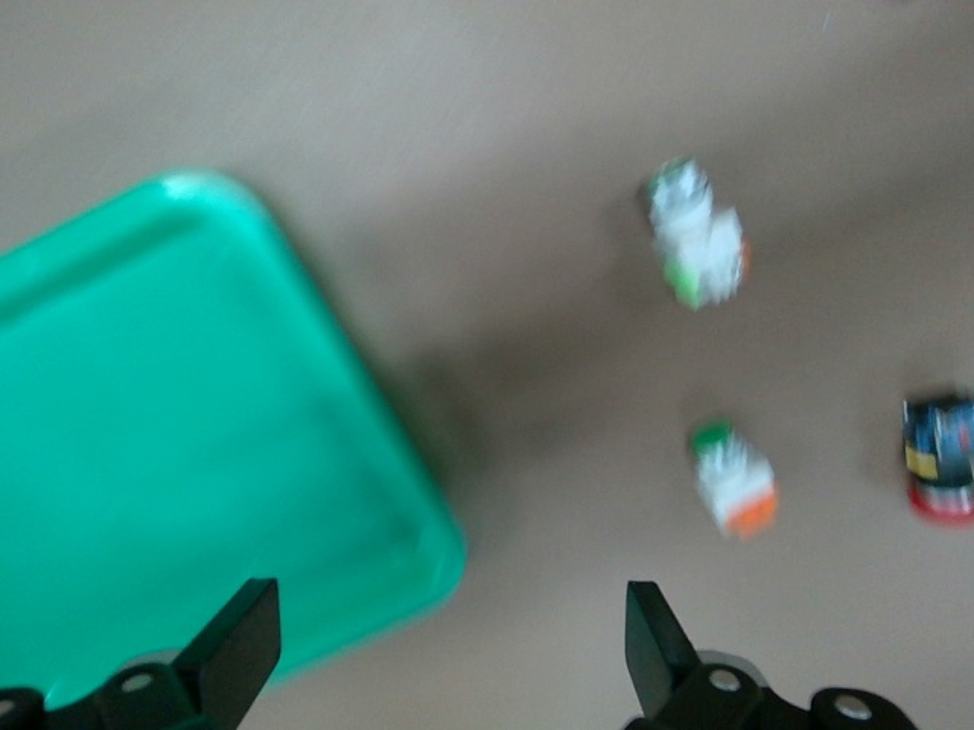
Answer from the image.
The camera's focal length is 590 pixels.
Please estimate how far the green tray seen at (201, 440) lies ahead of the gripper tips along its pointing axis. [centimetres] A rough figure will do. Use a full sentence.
To be level with the green tray seen at (201, 440), the gripper must still advance 16 centimetres.
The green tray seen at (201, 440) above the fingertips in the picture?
Yes.
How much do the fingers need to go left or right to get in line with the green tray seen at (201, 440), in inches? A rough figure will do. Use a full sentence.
The off-center distance of the green tray seen at (201, 440) from the gripper centerline is 6 inches to the left.
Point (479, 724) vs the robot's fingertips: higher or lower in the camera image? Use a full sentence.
In the camera image, point (479, 724) appears lower than the robot's fingertips.
